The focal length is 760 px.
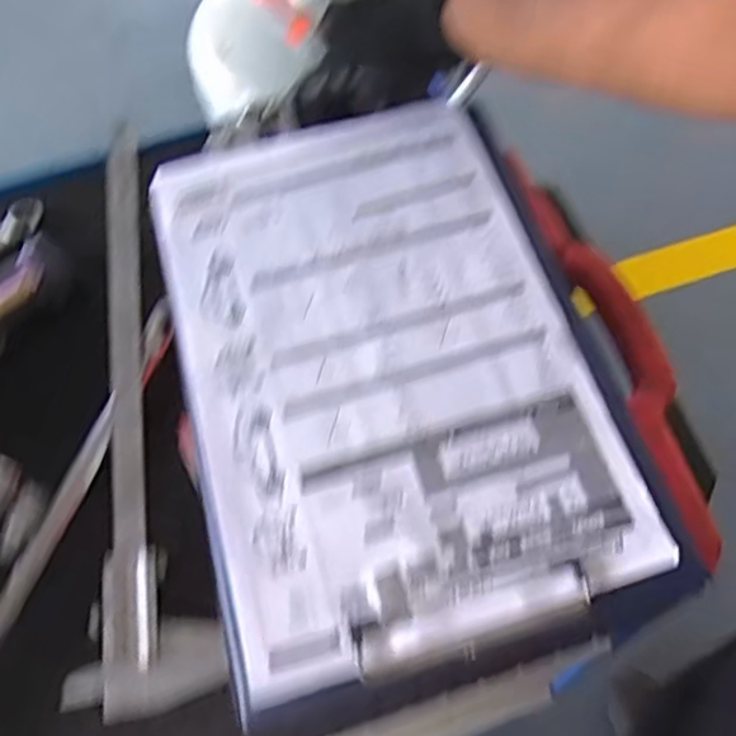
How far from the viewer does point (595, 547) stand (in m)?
0.364

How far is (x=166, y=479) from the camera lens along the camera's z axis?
46.9cm

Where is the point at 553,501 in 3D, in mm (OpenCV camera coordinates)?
(94, 68, 379)

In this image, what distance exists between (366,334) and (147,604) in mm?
198

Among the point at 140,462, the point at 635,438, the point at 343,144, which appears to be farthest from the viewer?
the point at 343,144

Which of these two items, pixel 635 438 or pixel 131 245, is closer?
pixel 635 438

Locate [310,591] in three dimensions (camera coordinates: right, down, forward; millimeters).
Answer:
(-28, 110, 371)

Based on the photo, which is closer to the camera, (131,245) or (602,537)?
(602,537)

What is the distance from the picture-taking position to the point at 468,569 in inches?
14.41

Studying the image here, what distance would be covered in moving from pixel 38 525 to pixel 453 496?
25.6 cm

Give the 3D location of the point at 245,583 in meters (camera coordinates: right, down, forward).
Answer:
(-0.061, 0.107, 0.377)

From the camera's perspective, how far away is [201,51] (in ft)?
3.758

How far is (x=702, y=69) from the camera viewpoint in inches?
15.34

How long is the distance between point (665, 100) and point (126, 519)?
393 mm

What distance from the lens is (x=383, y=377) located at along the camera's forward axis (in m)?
0.426

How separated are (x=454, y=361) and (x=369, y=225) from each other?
113mm

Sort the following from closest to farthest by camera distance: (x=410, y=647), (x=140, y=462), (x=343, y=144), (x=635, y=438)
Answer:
(x=410, y=647)
(x=635, y=438)
(x=140, y=462)
(x=343, y=144)

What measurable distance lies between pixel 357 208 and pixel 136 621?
0.923ft

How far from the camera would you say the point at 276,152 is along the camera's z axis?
530mm

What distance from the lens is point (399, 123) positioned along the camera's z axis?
524 mm

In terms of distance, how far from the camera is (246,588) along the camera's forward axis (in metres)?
0.375

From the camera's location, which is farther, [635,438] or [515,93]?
[515,93]

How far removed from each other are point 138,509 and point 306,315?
154 millimetres
